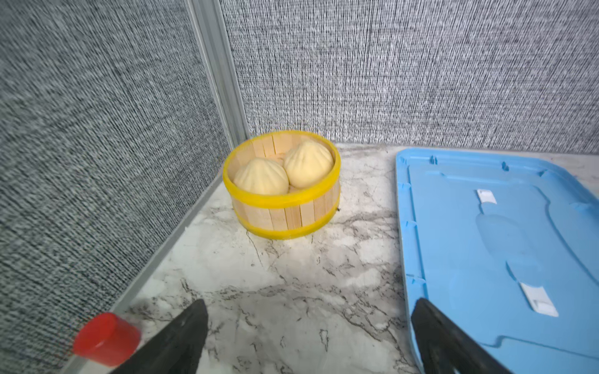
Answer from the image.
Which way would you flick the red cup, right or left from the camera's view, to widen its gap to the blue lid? left
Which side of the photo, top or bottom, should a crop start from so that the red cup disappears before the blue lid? bottom
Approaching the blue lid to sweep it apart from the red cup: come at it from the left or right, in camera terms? left
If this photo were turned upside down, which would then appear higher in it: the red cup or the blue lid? the red cup
